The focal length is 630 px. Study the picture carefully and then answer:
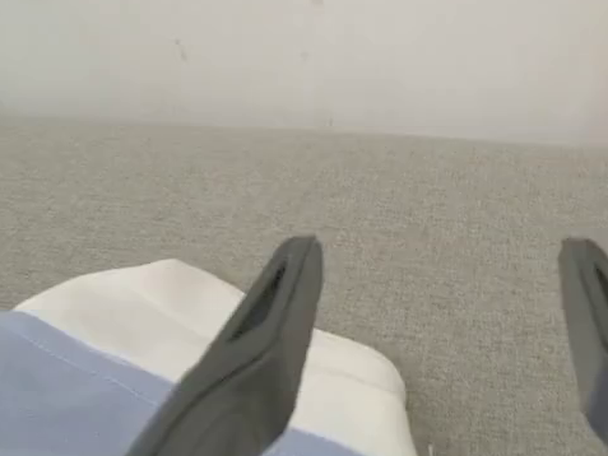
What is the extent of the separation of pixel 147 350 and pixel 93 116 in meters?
0.440

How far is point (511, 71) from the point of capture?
18.58 inches

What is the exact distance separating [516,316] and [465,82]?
0.282m

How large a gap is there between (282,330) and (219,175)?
0.953ft

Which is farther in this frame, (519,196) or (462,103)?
(462,103)

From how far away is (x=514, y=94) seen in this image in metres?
0.484

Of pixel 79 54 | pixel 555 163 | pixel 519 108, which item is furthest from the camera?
pixel 79 54

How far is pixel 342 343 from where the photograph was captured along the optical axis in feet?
0.821

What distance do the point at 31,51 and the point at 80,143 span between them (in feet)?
0.746

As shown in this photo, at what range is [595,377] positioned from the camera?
0.271 feet

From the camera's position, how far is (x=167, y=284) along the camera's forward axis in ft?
0.908

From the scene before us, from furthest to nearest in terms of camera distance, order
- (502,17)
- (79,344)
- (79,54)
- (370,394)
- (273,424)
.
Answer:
(79,54), (502,17), (79,344), (370,394), (273,424)

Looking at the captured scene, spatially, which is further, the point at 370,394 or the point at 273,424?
the point at 370,394

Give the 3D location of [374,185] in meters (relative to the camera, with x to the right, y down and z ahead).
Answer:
(0.039, -0.023, 0.351)

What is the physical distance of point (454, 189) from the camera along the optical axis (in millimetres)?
340

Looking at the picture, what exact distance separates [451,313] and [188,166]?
7.60 inches

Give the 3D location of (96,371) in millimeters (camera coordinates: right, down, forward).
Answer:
(-67, 47, 234)

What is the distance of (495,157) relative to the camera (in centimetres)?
36.8

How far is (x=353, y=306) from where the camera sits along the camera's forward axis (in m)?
0.275

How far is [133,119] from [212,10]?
0.149 m

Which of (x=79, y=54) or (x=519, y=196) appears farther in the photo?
(x=79, y=54)

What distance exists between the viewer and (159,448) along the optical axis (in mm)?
76

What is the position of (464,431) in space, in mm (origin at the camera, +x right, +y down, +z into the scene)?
(56, 72, 222)
